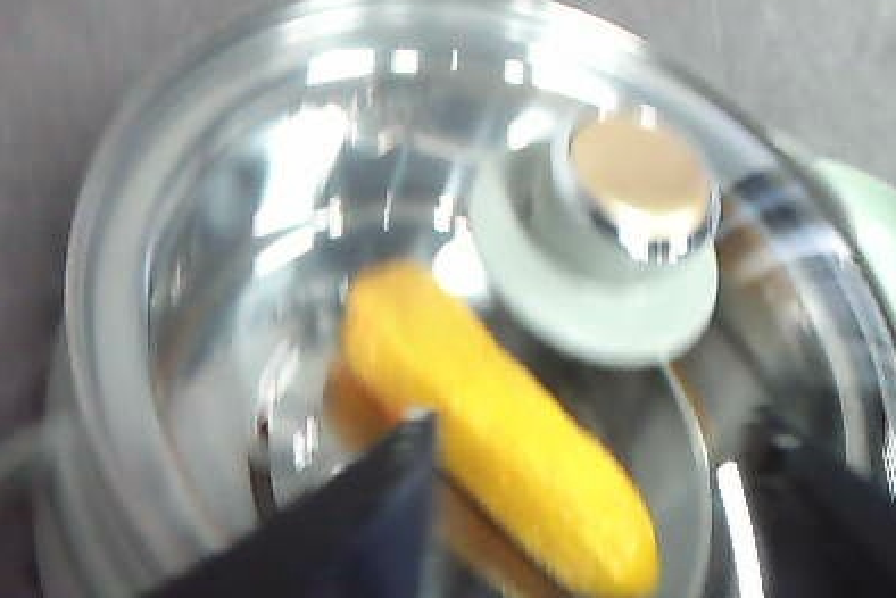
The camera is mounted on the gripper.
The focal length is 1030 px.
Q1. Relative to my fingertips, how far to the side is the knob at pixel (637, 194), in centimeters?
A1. 1.0 cm to the right

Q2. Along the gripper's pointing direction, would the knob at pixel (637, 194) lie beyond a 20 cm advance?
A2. no

